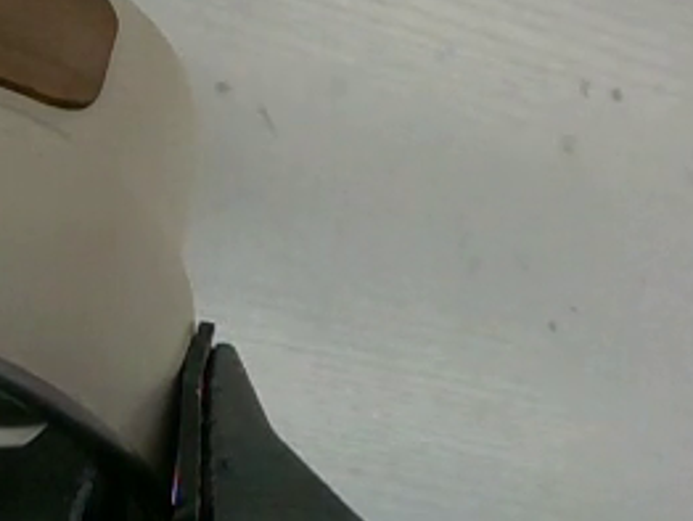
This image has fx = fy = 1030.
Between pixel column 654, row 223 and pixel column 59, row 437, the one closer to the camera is pixel column 59, row 437.
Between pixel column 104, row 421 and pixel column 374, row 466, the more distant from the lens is pixel column 374, row 466.
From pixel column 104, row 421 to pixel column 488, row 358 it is 0.17 m.
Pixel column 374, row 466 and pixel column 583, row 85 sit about 0.11 m from each other.
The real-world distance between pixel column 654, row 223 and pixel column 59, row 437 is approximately 0.20 m.
